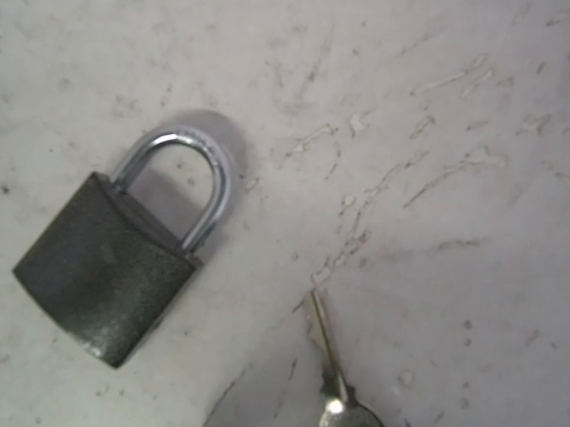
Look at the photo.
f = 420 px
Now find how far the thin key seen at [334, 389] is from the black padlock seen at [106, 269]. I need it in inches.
It's about 2.3 in.
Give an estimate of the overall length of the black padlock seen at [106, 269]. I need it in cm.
5.1 cm, roughly.
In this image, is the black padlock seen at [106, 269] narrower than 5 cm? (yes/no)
yes
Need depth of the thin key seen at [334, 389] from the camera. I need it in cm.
10.0 cm or so.
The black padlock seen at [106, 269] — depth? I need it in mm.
It's 92 mm away.
